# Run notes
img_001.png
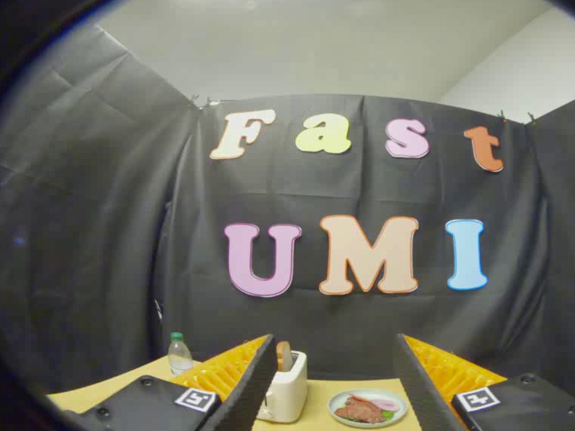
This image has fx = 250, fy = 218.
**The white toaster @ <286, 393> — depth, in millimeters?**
381 mm

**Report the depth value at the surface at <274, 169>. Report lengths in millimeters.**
1001 mm

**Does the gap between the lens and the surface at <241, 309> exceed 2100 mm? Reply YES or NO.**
NO

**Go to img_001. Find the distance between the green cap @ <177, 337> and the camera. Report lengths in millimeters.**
490 mm

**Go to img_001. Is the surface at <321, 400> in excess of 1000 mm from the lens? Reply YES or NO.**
NO

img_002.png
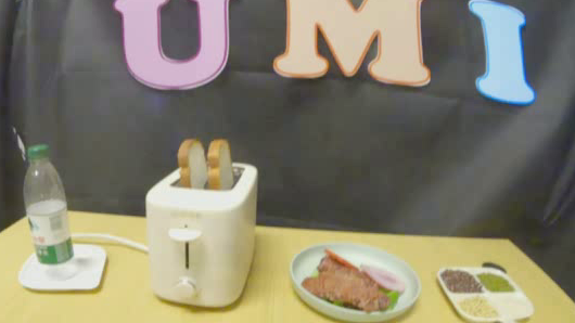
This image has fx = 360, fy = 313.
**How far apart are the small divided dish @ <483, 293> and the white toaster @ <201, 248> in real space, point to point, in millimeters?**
448 mm

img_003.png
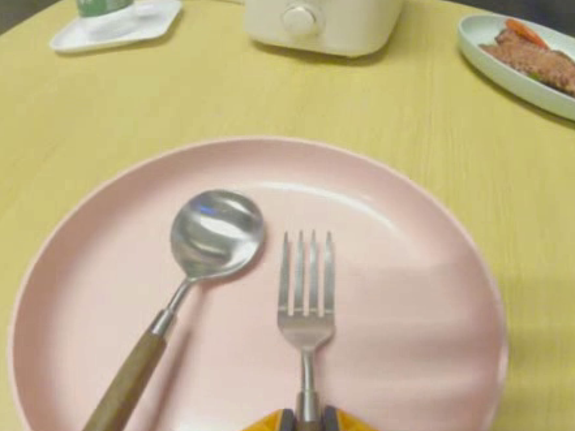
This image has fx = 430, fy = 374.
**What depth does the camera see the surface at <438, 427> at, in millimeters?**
144 mm

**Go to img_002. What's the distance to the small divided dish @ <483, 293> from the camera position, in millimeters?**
474 mm

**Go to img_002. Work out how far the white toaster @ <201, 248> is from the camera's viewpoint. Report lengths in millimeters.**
402 mm

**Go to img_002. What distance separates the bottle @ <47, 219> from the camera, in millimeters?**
416 mm

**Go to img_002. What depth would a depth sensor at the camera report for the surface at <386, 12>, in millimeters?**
710 mm

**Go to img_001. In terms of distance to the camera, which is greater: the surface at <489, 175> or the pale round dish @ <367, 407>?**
the surface at <489, 175>

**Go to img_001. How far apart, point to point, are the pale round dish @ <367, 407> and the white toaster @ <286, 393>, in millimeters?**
216 mm

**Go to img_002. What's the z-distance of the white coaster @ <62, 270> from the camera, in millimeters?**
437 mm

